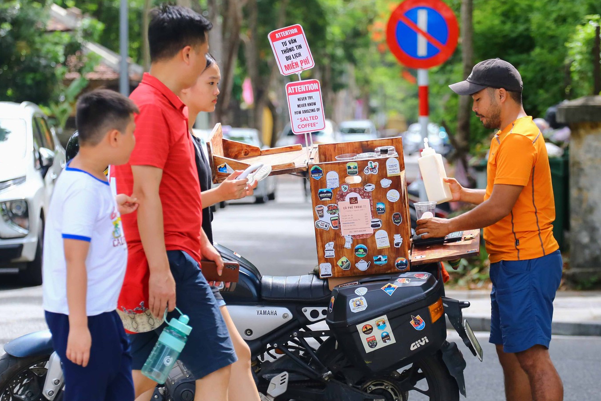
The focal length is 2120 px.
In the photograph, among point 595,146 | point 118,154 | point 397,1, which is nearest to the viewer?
point 118,154

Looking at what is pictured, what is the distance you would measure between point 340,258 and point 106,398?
218 centimetres

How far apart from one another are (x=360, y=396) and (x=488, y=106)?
4.82ft

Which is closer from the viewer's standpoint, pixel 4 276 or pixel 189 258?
pixel 189 258

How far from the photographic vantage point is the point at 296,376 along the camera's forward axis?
9.58 m

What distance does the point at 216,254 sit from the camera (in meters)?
8.79

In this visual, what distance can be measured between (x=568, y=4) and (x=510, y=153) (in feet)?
69.8

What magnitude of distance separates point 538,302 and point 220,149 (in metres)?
1.62

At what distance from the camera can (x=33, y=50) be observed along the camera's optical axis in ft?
158

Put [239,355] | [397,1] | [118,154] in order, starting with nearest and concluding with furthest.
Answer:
[118,154]
[239,355]
[397,1]

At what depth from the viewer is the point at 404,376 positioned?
9.71 meters

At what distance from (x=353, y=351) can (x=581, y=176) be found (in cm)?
1276

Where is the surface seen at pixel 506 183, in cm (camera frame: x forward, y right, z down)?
(951, 92, -7)

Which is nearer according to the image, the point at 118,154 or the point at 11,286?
the point at 118,154

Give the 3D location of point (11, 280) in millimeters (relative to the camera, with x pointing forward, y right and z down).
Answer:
(24223, -3298, 916)

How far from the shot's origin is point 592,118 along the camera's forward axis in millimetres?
21543

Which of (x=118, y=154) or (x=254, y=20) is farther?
(x=254, y=20)

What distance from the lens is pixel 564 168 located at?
22776 millimetres

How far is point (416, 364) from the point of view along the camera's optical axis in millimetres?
9652

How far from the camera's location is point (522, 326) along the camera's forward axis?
9.55m

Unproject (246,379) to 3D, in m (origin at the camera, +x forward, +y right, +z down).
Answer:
(8.80, -0.22, 0.74)

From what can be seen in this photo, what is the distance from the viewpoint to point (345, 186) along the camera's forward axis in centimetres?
946

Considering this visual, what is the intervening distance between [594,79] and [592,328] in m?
6.73
